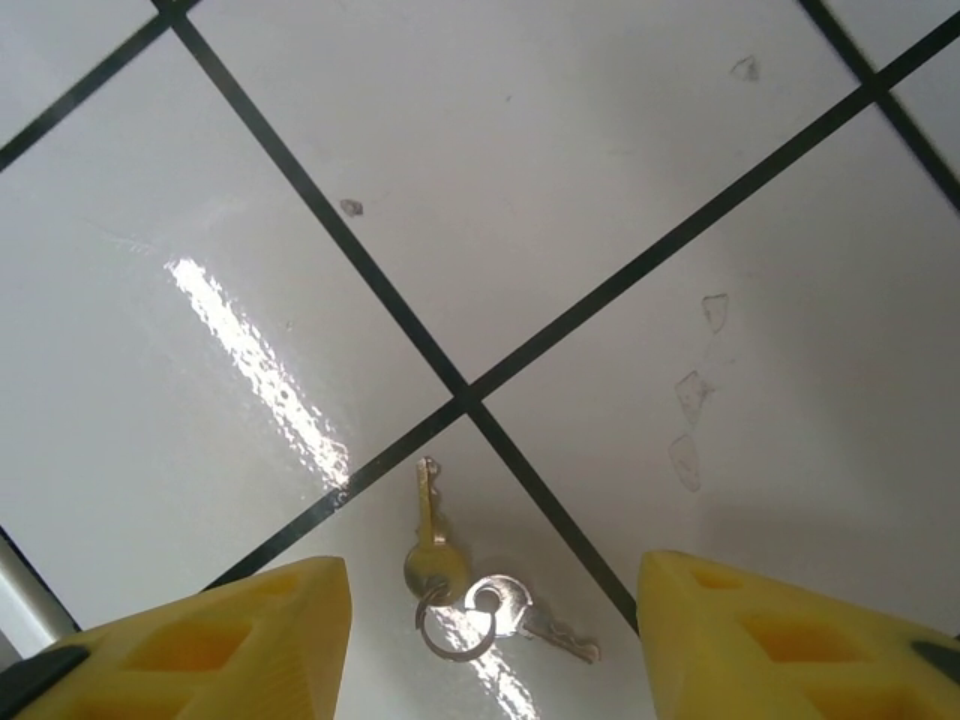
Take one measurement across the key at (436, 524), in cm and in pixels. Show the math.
Physical size ≈ 3.0 cm
Endpoints: (436, 462), (436, 605)
Apparent size = 605 - 462 = 143 px
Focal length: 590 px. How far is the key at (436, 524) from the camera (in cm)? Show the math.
Distance = focal length * physical size / apparent size = 590 * 3.0 / 143 = 12.4 cm
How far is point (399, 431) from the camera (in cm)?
12.1
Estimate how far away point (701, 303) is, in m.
0.117
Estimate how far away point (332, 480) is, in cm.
12.2
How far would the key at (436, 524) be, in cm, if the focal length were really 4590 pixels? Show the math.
Distance = focal length * physical size / apparent size = 4590 * 3.0 / 143 = 96.3 cm
